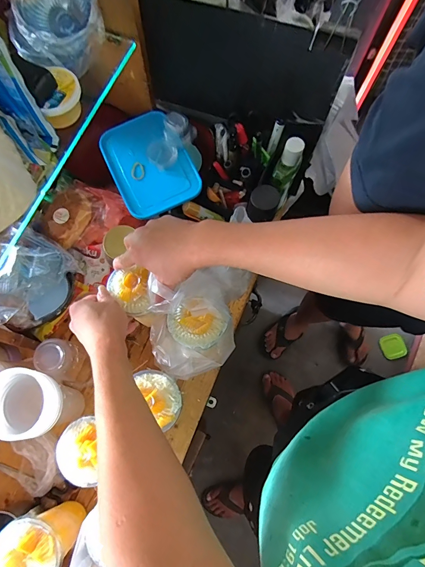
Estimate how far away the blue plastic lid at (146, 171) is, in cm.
58.2
